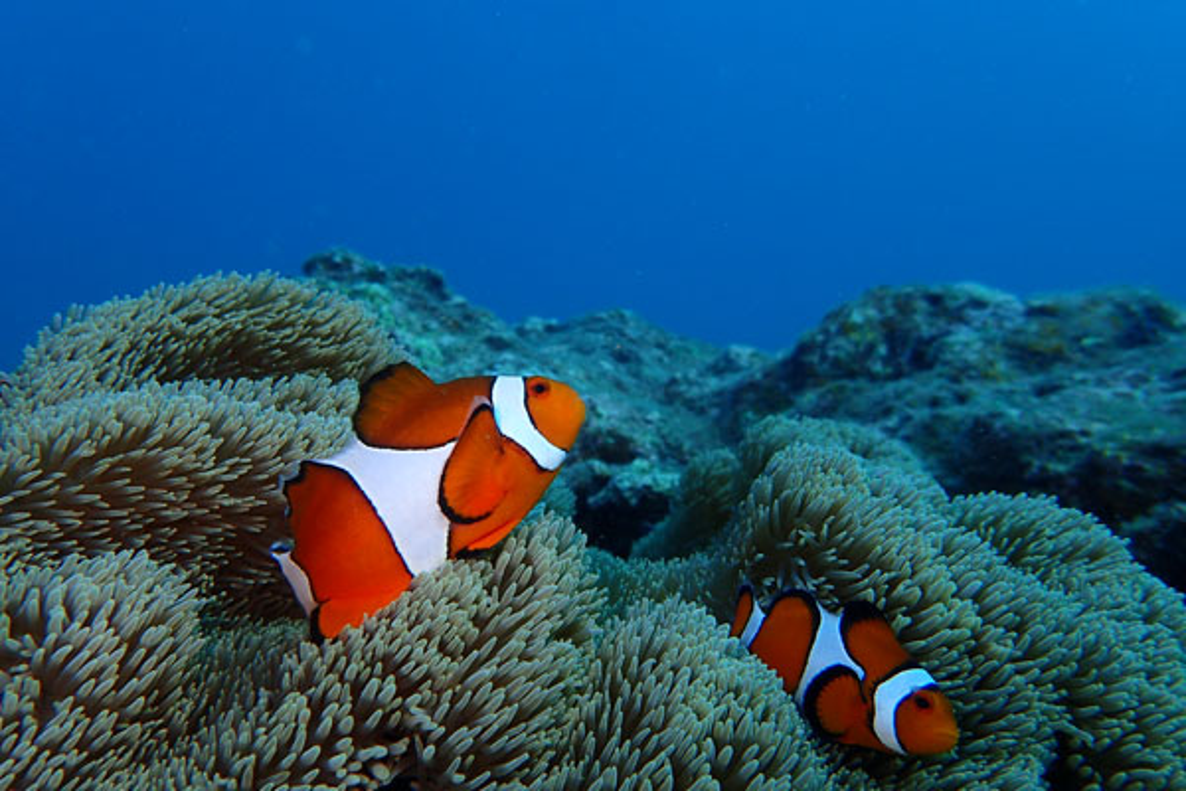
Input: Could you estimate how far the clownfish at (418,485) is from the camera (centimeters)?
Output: 19 cm.
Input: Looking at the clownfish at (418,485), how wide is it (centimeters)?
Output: 4 cm.
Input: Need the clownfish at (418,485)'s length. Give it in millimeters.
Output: 73 mm.
